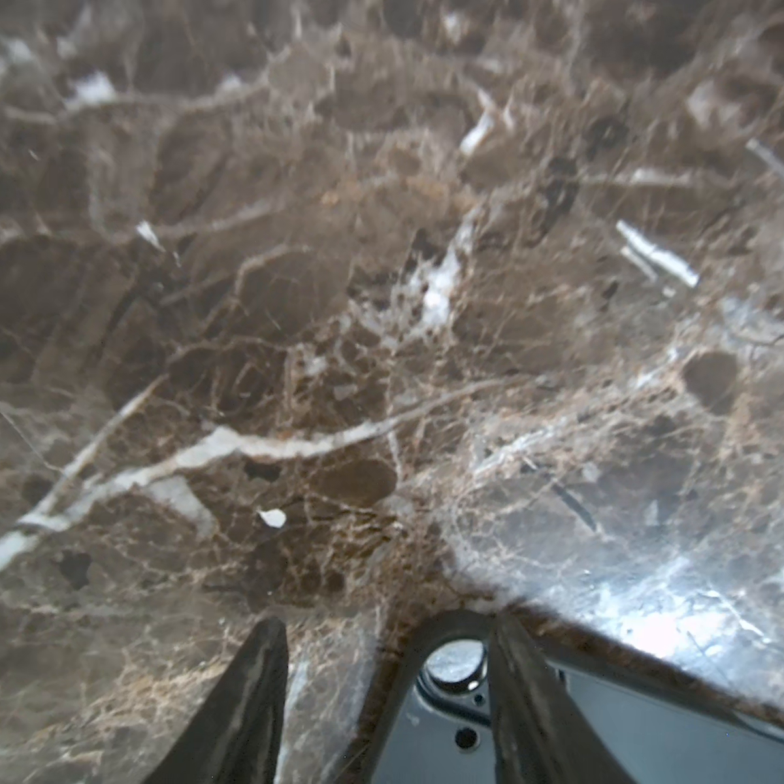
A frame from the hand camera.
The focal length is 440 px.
Question: For the hand to aim right at the phone case at pixel (648, 734), up or down according to its camera?
Answer: Down.

Question: How far do the fingertips need to slide left or right to match up with the phone case at pixel (648, 734), in meters? Round it.
Answer: 0.07 m to the right.

Question: What's the distance to the phone case at pixel (648, 734) from the camera position, in meters? Round it.
Answer: About 0.12 m from the camera.

